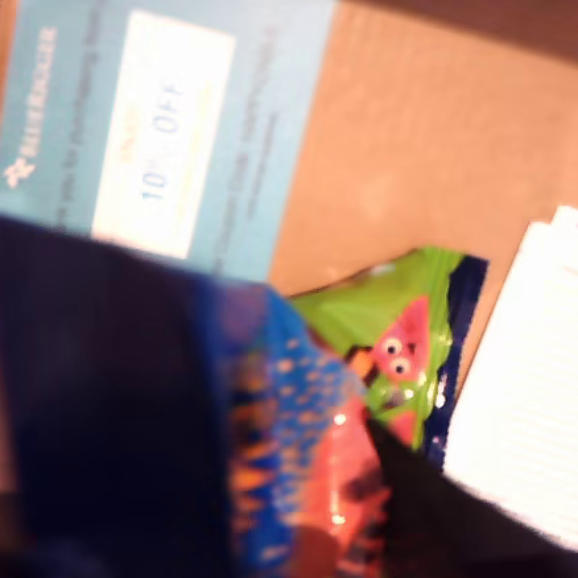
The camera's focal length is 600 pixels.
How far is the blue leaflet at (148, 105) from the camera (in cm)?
12.4
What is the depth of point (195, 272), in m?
0.14
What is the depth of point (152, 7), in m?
0.12
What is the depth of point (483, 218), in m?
0.14
